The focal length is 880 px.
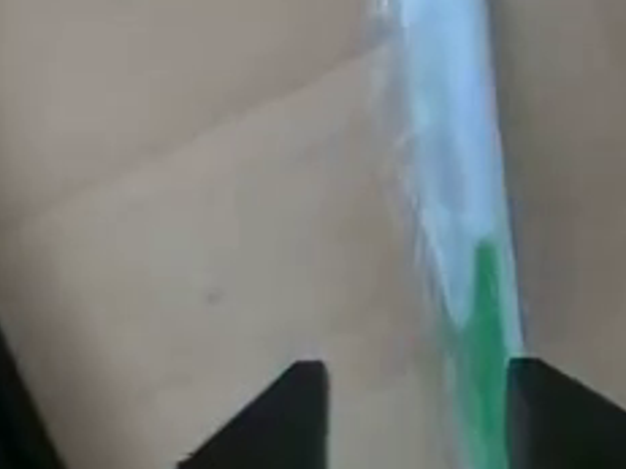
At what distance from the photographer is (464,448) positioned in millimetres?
132

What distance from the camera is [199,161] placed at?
5.45 inches

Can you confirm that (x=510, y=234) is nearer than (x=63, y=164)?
Yes

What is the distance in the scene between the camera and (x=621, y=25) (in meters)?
0.11

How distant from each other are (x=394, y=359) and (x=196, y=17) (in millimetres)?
60

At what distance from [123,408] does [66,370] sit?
0.041 feet

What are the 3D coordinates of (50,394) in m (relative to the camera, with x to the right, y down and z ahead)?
(-0.047, 0.029, 0.158)

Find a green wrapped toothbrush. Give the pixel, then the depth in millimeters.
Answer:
(445, 201), 125 millimeters

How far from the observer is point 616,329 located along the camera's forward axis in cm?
12.2

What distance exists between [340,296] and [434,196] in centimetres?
2.2

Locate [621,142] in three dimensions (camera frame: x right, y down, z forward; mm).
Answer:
(41, -12, 116)

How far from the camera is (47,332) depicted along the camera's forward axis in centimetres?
15.6

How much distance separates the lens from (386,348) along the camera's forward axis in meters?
0.13

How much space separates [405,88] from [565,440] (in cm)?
5.8

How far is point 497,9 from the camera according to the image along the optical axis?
11.8cm

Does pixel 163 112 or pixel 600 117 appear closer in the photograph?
pixel 600 117

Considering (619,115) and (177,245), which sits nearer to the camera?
(619,115)

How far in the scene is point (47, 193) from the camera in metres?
0.15
